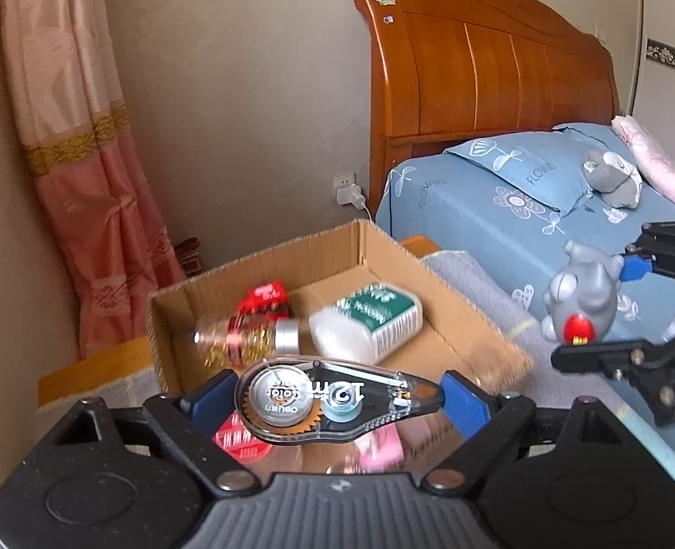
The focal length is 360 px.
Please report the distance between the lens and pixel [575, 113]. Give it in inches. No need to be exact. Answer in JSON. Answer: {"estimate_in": 52}
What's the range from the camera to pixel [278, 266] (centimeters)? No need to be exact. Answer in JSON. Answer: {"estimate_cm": 38}
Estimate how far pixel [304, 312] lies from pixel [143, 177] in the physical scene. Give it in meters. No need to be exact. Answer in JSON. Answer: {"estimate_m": 0.60}
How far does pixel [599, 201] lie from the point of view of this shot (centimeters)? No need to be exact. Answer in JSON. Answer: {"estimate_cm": 88}
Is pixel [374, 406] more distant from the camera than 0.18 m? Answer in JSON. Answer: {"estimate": false}
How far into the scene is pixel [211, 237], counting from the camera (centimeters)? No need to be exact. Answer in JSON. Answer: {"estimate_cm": 111}
